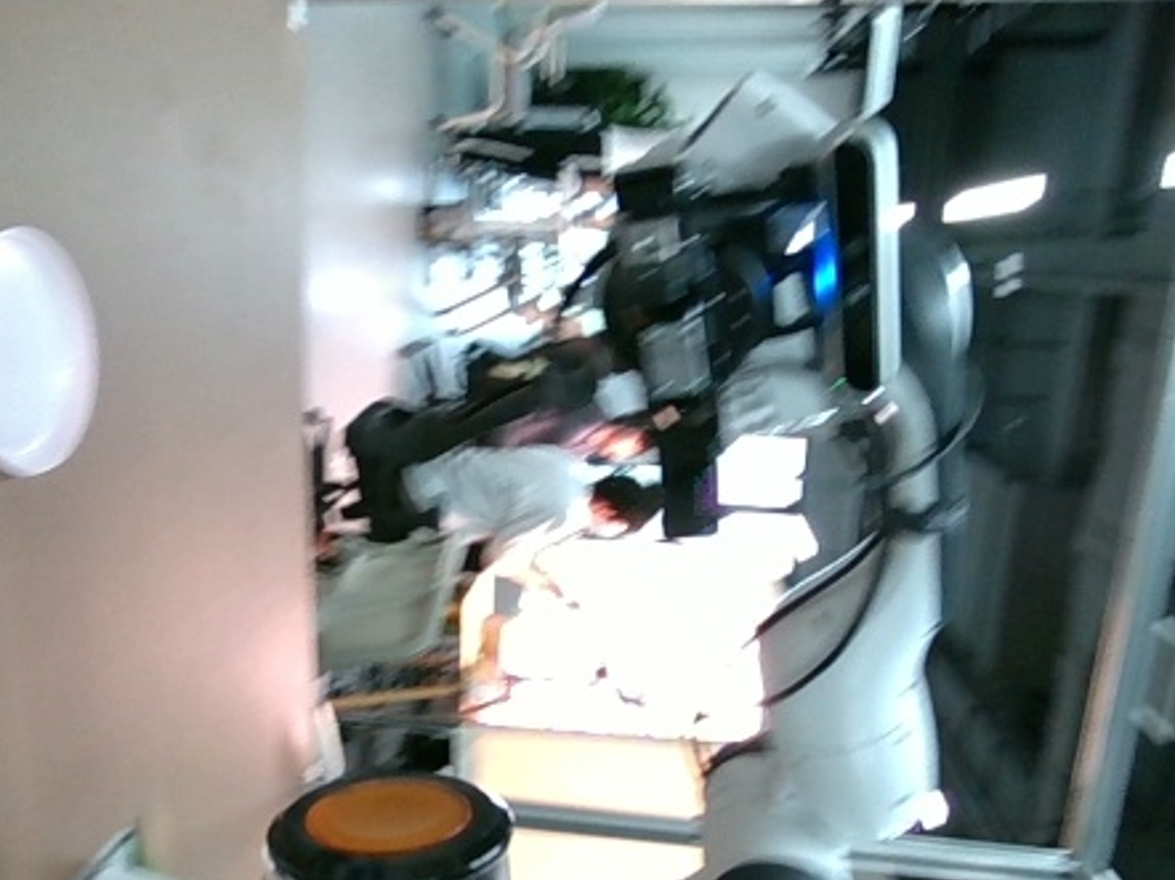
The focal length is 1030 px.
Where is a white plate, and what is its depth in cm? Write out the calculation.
Position in the image: (14, 317)
Opposite edges: (17, 227), (17, 474)
Apparent size = 474 − 227 = 247 px
True size ≈ 18.8 cm
Depth = focal length × true size / apparent size = 1030 × 18.8 / 247 = 78.4 cm
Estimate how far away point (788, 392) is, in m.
0.437
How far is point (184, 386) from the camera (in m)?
1.109
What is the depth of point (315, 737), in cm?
166.7
